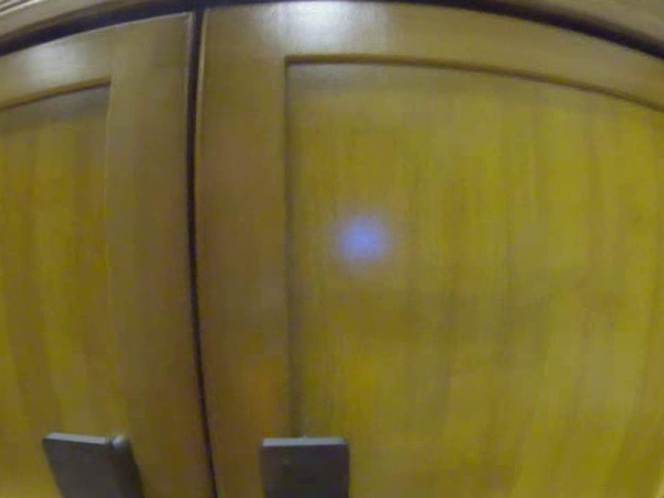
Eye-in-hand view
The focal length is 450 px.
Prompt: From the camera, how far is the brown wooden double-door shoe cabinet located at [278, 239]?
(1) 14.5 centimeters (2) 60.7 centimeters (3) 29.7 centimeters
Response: 1

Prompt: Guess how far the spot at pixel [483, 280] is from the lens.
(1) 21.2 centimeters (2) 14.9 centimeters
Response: 2

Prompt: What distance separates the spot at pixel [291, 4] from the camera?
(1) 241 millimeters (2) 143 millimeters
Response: 2

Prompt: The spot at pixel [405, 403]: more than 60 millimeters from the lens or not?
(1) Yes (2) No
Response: 1

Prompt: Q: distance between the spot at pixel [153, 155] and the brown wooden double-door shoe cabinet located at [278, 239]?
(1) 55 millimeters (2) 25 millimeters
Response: 1

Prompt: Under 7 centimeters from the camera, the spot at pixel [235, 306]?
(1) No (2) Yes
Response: 1

